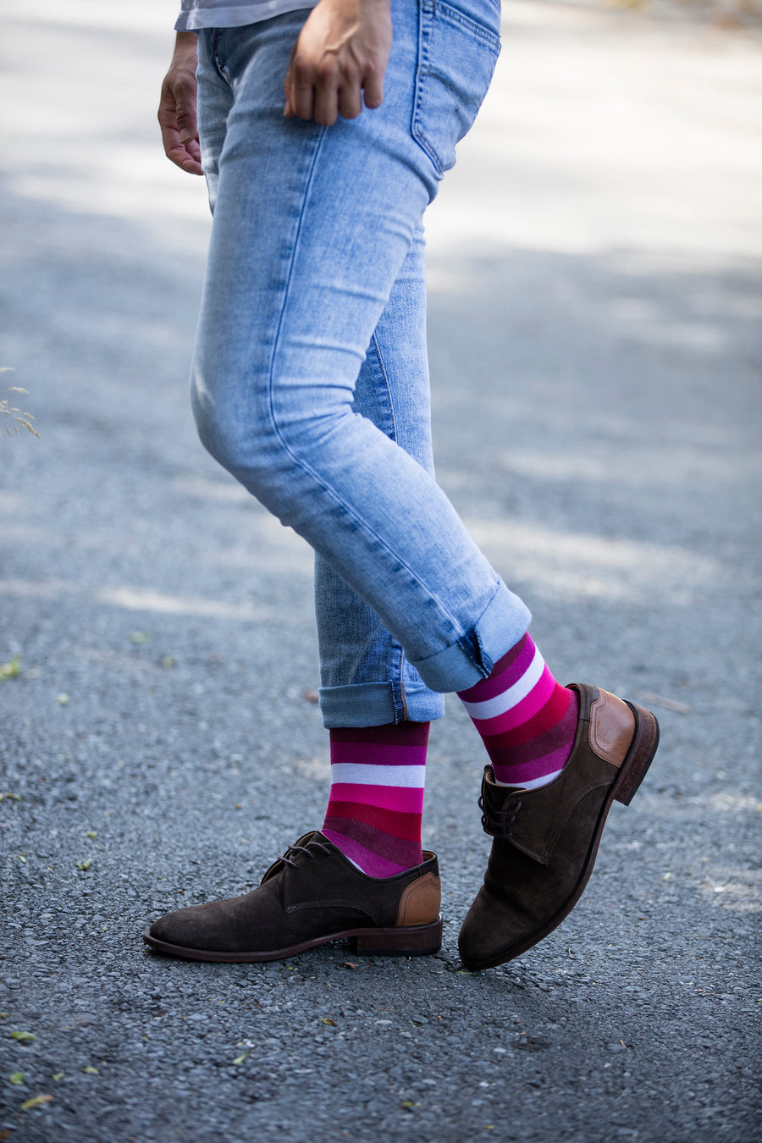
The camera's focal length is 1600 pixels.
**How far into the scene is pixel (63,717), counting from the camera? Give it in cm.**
213 cm

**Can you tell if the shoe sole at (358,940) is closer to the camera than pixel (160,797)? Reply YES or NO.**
YES

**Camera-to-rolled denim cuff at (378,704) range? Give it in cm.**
161 cm

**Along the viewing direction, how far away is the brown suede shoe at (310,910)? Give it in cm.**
157 cm

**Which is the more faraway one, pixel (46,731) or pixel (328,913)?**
pixel (46,731)

